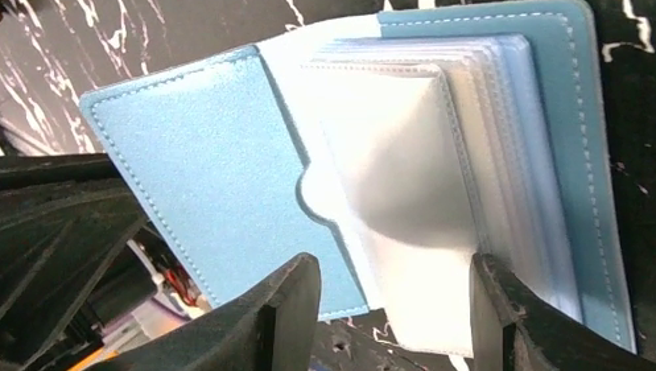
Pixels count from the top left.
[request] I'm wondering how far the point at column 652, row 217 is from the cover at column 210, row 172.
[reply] That's roughly 12.7 cm.
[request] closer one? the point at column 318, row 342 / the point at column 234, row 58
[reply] The point at column 234, row 58, by the look of it.
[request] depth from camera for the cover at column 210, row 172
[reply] 18.5 cm from the camera.
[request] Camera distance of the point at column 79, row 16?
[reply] Maybe 30.9 cm.
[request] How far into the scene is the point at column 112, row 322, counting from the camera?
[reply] 42.9 cm from the camera.
